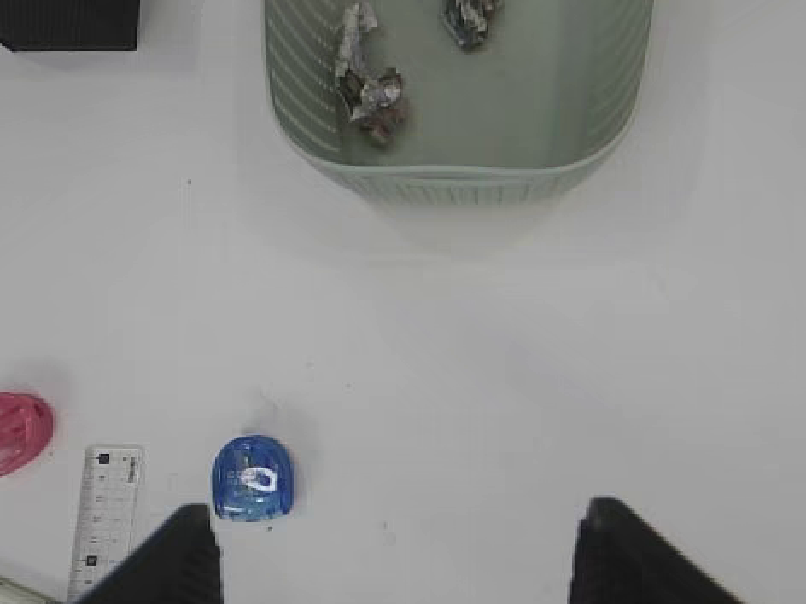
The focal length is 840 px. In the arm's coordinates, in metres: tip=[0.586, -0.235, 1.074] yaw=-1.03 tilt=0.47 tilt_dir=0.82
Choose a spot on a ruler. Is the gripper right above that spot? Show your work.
Ruler: at (113, 466)
Spot straight below the gripper: (465, 415)
Offset right in the picture ≈ -0.177 m
Offset up in the picture ≈ -0.025 m
Picture right, in the arm's axes = (cos(yaw), sin(yaw)) = (cos(-1.03), sin(-1.03)) = (0.515, -0.857)
Picture up, in the arm's axes = (-sin(yaw), cos(yaw)) = (0.857, 0.515)
Move = offset right · picture right + offset up · picture up = -0.177 · (0.515, -0.857) + (-0.025) · (0.857, 0.515) = (-0.113, 0.139) m
New position = tip + move = (0.586, -0.235) + (-0.113, 0.139) = (0.473, -0.096) m
Length of the move = √((-0.113)² + 0.139²) = 0.179 m
Lined up (within 0.02 m)? 0.179 ≥ 0.02, so no
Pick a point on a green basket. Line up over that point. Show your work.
Green basket: at (516, 118)
Spot straight below the gripper: (465, 415)
Offset right in the picture ≈ 0.026 m
Offset up in the picture ≈ 0.146 m
Picture right, in the arm's axes = (cos(yaw), sin(yaw)) = (cos(-1.03), sin(-1.03)) = (0.515, -0.857)
Picture up, in the arm's axes = (-sin(yaw), cos(yaw)) = (0.857, 0.515)
Move = offset right · picture right + offset up · picture up = 0.026 · (0.515, -0.857) + 0.146 · (0.857, 0.515) = (0.139, 0.053) m
New position = tip + move = (0.586, -0.235) + (0.139, 0.053) = (0.725, -0.182) m
Length of the move = √(0.139² + 0.053²) = 0.149 m
Lined up already (within 0.02 m)? 0.149 ≥ 0.02, so no
